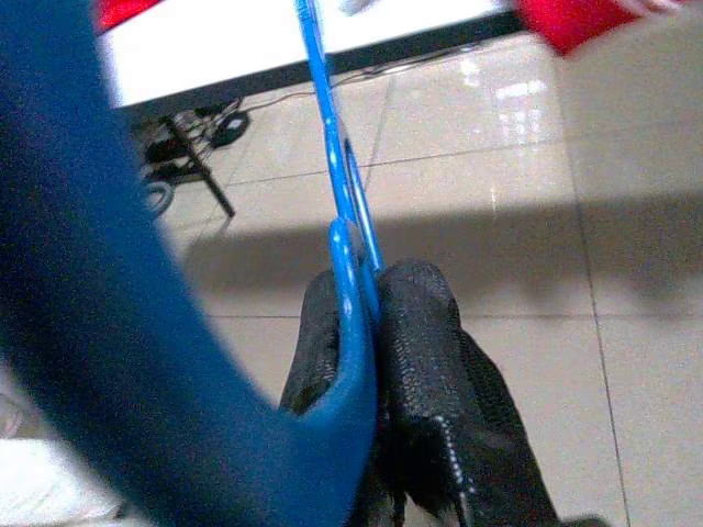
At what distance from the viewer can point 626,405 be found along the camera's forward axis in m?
0.742

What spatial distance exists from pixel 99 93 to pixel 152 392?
2.6 cm

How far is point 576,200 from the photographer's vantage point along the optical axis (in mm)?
996

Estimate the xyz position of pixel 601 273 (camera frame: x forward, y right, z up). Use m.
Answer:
(0.881, 0.496, -0.028)

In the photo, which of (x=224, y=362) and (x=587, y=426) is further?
(x=587, y=426)

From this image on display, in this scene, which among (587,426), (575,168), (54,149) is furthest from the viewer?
(575,168)

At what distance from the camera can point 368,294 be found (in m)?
0.074

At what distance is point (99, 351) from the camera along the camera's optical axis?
0.124 feet

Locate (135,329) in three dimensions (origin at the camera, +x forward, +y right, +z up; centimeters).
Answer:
(3.8, -1.8, -0.6)

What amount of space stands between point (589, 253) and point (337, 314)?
97.4 centimetres

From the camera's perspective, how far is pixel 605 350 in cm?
79.8

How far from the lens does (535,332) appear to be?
0.830 metres

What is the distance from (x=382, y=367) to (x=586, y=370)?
0.846 m

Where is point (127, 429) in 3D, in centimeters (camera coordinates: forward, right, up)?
(3.9, -1.9, -1.5)

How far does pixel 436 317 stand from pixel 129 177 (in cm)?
4.7

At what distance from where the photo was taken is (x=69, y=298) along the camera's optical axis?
3.8 centimetres

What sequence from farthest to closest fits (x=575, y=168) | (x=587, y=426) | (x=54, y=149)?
1. (x=575, y=168)
2. (x=587, y=426)
3. (x=54, y=149)

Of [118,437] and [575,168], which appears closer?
[118,437]

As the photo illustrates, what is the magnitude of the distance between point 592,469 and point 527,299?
30.7 centimetres

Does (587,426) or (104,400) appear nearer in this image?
(104,400)

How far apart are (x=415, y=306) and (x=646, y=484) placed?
2.677 feet

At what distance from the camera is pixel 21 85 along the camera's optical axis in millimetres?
37

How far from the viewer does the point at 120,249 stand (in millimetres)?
37
